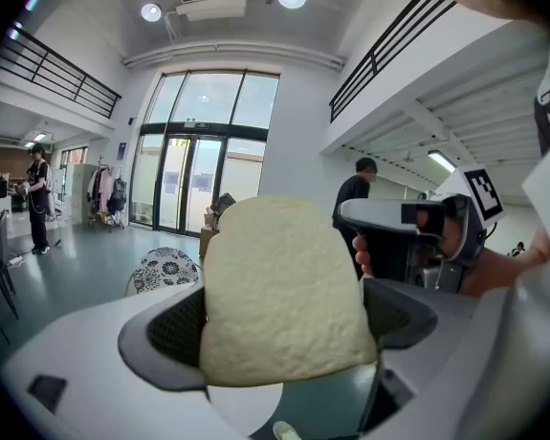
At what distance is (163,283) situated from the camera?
73.4 cm

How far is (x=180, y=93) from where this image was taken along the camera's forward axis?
2.703 meters

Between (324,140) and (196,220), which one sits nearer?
(324,140)

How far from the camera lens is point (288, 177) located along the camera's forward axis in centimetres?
294.2

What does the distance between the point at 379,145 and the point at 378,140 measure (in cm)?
25.7

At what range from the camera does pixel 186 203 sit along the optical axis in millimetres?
3175

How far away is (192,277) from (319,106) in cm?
381.6

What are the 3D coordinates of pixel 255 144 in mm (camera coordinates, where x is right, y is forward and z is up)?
(-453, 3080, 1727)

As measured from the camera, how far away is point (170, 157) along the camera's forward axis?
9.808ft

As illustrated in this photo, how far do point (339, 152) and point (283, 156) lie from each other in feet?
4.158

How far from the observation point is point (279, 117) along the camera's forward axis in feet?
8.951

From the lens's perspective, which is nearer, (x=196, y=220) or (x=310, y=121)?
(x=310, y=121)

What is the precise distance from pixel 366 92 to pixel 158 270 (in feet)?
8.811

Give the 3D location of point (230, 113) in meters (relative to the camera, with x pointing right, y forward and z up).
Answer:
(-1.110, 2.912, 2.549)

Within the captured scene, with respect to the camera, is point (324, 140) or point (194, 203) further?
point (194, 203)

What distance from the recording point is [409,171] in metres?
2.994

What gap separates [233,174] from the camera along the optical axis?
3.157 metres

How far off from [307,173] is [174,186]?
315.6cm

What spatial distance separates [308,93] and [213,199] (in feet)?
10.967

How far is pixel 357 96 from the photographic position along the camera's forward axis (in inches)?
57.62

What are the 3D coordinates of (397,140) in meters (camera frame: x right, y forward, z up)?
(2.129, 1.826, 1.383)
